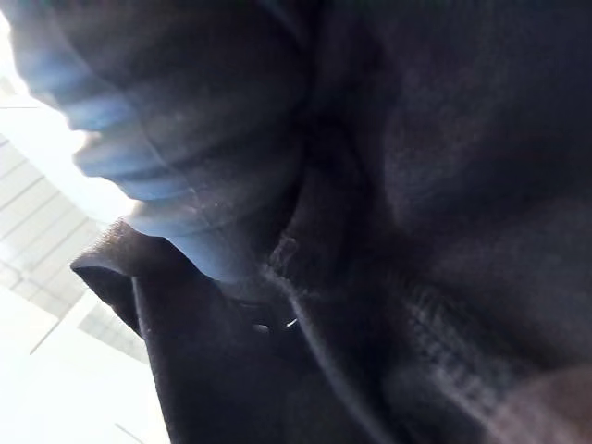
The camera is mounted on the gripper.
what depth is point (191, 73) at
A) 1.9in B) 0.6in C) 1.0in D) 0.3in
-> A) 1.9in
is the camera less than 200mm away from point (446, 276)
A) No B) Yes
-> B) Yes
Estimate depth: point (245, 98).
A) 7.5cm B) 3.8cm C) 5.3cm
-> C) 5.3cm
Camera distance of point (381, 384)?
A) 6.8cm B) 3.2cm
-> A) 6.8cm
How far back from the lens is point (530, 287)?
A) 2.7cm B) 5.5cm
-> B) 5.5cm
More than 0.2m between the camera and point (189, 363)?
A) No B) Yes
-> A) No
